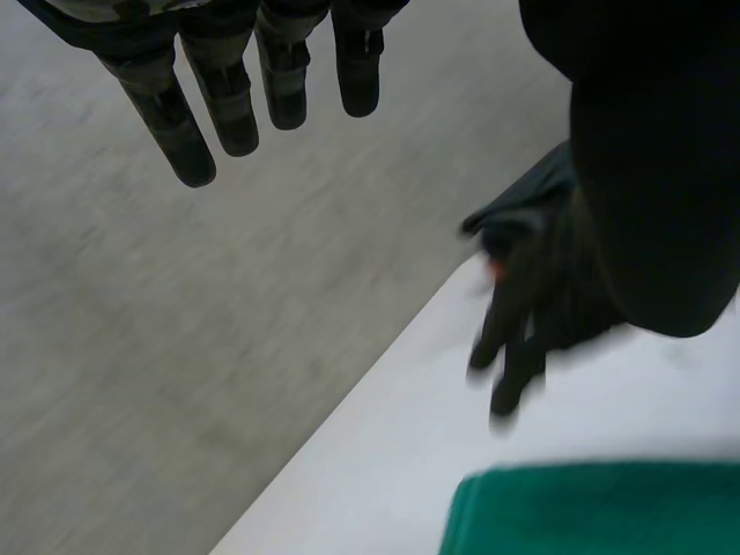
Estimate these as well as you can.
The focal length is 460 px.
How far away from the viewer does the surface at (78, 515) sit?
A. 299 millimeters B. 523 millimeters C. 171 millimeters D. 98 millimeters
B.
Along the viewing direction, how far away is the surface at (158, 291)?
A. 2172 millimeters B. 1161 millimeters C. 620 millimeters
C.
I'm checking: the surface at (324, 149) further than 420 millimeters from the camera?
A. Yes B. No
A.
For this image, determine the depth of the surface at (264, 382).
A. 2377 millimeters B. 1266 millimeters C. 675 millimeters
C.
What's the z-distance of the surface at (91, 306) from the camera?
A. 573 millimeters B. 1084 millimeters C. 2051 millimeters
A.
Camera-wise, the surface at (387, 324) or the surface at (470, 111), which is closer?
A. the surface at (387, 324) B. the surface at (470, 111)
A.
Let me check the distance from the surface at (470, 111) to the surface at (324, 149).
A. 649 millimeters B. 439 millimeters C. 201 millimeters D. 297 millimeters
B.
